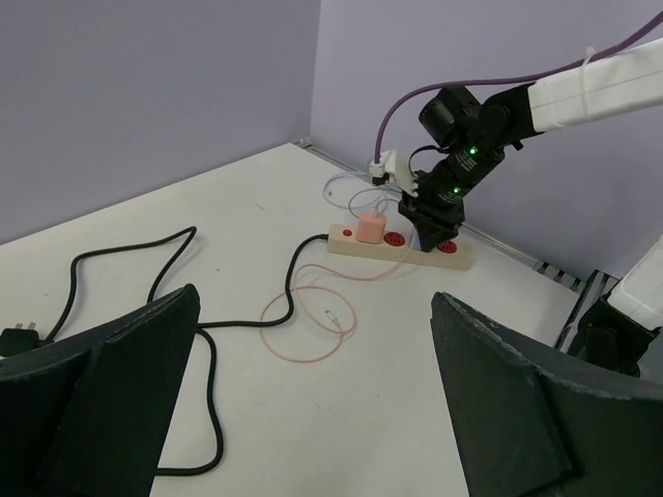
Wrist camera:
Q1. Depth difference? pixel <516, 477> vs. pixel <604, 475>. (in inches) No need to be exact. Format: JSON
A1. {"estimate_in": 1}

Q2. Tell me: pixel <466, 252> or pixel <315, 173>, which is nearer the camera? Format: JSON
A2. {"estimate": "pixel <466, 252>"}

Q3. How far from the camera would you say pixel <113, 127> is, in inches? No need to be exact. Format: JSON
A3. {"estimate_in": 26}

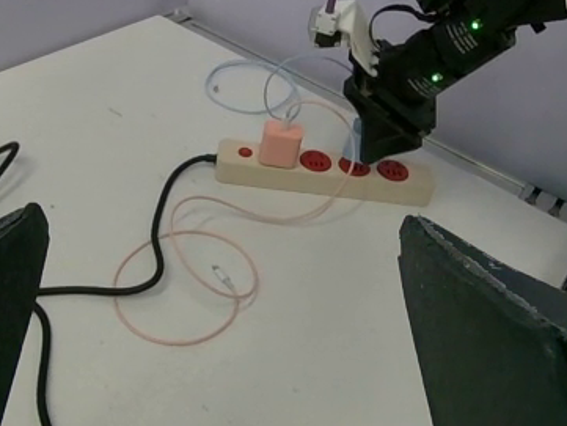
Q4. Depth difference? pixel <500, 77> vs. pixel <211, 239>. (in inches) No need to be exact. Format: JSON
A4. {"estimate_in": 7}

Q5. Tell me: pixel <542, 156> or pixel <165, 288>, which is nearer the camera? Format: JSON
A5. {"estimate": "pixel <165, 288>"}

Q6. How far from the camera would you say pixel <171, 76> is, in inches? No need to be exact. Format: JSON
A6. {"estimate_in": 33}

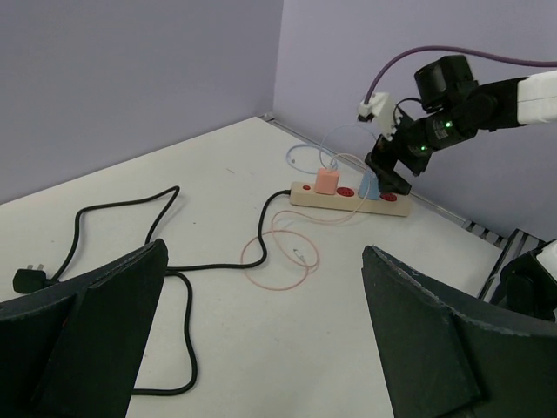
Q7. Tell me: pixel <49, 96> or pixel <220, 166>, which is nearer the camera? Format: JSON
A7. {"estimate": "pixel <49, 96>"}

Q8. How far from the camera would you say pixel <74, 242> is, in inches? No need to be exact. Format: JSON
A8. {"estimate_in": 21}

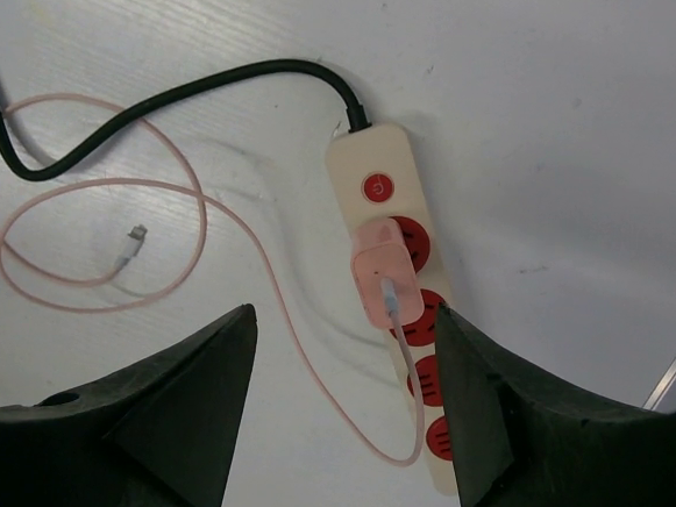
Q9. Tell me: pixel <34, 307> or pixel <406, 45>, which is nearer the camera? Format: JSON
A9. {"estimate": "pixel <406, 45>"}

Q10. How far from the camera would you say pixel <210, 437> is, in inches? No need to be exact. Format: JSON
A10. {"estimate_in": 4}

